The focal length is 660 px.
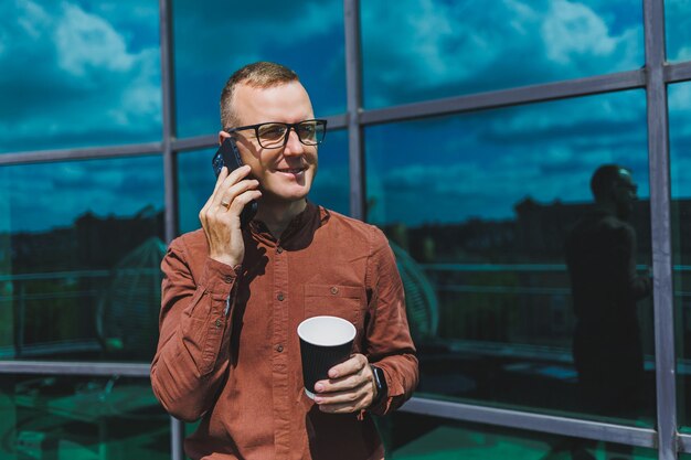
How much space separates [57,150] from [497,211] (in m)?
2.92

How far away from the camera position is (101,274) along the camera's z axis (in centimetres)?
415

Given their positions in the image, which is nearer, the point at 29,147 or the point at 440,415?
the point at 440,415

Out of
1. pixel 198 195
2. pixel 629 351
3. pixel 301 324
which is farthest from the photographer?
pixel 198 195

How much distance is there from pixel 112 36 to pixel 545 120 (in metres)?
2.61

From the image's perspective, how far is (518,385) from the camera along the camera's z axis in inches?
150

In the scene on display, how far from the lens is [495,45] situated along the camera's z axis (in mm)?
3391

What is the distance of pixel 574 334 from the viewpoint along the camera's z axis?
343 cm

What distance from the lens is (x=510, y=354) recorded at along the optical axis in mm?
4887

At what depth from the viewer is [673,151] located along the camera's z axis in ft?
8.43

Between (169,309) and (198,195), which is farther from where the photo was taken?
(198,195)

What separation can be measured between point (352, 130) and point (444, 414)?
1.43m

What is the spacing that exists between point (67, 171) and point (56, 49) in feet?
2.50

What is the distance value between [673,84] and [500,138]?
1.36 meters

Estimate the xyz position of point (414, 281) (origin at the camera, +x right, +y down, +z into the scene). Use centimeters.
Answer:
(42, 32, 406)

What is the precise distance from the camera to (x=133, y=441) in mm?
4035

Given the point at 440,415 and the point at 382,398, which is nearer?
the point at 382,398

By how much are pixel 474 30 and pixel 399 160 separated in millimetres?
807

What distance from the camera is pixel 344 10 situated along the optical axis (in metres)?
3.30

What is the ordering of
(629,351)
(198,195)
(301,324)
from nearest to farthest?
(301,324) < (629,351) < (198,195)

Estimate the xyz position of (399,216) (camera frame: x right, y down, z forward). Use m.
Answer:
(0.32, -0.08, 3.89)

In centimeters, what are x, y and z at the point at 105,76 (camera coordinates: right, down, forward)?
(-147, -94, 406)

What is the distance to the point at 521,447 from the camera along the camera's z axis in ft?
9.84
